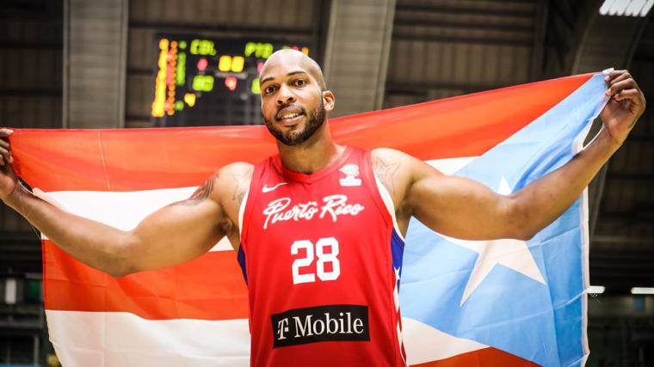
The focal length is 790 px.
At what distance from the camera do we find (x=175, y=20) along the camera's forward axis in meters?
10.2

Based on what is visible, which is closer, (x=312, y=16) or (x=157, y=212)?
(x=157, y=212)

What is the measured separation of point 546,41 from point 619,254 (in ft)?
11.9

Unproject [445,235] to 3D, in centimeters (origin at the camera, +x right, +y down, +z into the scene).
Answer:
(48, 21, 325)

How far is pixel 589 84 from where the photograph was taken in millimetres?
3600

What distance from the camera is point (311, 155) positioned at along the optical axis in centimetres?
301

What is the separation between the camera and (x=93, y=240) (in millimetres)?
3191

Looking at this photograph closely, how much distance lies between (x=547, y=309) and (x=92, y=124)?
289 inches

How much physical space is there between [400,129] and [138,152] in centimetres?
126

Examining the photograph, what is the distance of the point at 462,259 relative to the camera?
3.59 m

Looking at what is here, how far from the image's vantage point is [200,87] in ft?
29.3

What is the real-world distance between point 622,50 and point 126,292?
333 inches

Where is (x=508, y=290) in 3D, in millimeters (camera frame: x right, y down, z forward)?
(810, 481, 3553)

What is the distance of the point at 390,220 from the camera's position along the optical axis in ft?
9.59

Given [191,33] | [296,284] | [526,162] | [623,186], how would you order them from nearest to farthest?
[296,284], [526,162], [191,33], [623,186]

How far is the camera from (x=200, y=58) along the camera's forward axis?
9242 millimetres

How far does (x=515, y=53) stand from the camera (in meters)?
11.0

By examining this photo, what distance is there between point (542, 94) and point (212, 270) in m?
1.77

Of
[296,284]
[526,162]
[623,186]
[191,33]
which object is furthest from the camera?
[623,186]

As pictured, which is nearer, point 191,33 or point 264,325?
point 264,325

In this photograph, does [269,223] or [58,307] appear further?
[58,307]

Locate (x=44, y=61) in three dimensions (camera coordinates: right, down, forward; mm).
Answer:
(-3793, -1640, 10656)

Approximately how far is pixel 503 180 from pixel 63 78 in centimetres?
747
